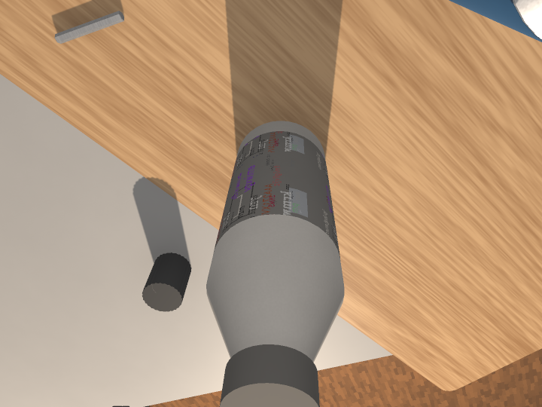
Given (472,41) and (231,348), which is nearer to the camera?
(231,348)

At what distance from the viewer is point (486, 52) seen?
219 millimetres

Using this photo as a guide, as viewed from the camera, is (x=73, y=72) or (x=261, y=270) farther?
(x=73, y=72)

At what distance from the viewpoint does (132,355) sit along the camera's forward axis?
14.55 inches

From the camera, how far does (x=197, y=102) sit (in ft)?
0.789

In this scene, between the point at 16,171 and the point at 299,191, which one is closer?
the point at 299,191

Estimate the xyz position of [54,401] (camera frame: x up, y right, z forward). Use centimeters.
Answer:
(-19.5, -21.3, 41.4)

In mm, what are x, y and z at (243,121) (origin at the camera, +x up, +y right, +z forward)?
(48, -16, 246)

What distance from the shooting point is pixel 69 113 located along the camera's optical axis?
9.74 inches

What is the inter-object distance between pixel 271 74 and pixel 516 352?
302mm

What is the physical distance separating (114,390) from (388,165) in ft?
1.084

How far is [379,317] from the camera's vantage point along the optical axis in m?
0.330

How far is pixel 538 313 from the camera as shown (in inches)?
12.63

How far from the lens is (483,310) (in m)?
0.322

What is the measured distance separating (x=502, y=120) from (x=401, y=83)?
6.4cm

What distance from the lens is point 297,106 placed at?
23.9 cm

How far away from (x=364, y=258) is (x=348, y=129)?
0.329 ft

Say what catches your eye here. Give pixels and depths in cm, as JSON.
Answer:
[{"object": "cap", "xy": [167, 282], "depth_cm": 28.0}, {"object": "bottle", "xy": [275, 269], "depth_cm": 14.5}]
